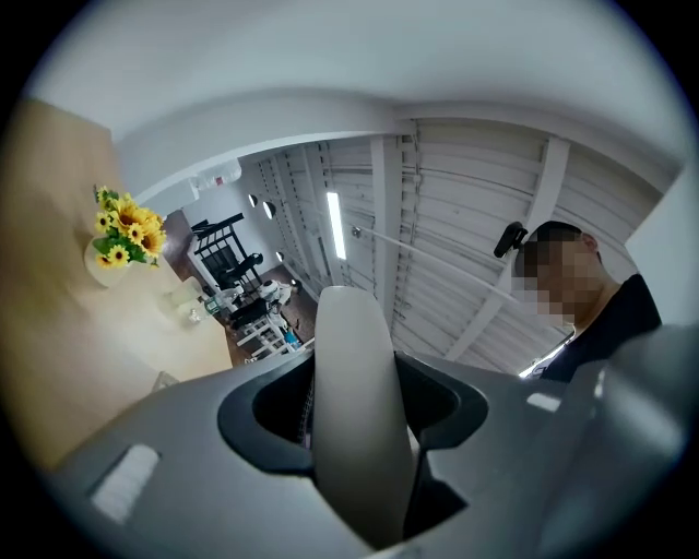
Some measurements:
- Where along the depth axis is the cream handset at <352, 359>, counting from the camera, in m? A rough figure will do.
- 0.09 meters
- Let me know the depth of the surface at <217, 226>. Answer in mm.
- 3127 millimeters
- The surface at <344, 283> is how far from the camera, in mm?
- 4735 millimeters
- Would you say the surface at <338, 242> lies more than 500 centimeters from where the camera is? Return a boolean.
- false
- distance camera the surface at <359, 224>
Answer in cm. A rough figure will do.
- 302 centimeters
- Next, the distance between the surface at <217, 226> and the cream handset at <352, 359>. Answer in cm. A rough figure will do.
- 448 centimeters
